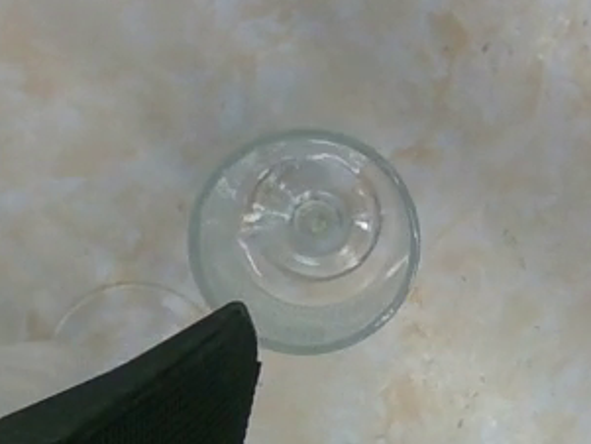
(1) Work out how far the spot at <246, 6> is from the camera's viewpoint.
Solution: 14.4 inches
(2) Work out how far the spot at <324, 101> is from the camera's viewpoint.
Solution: 14.4 inches
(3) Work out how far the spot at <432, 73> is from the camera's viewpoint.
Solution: 14.3 inches
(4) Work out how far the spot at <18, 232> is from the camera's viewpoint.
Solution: 14.9 inches
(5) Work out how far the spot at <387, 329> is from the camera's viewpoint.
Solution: 14.6 inches
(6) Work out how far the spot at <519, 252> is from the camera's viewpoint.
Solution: 14.4 inches
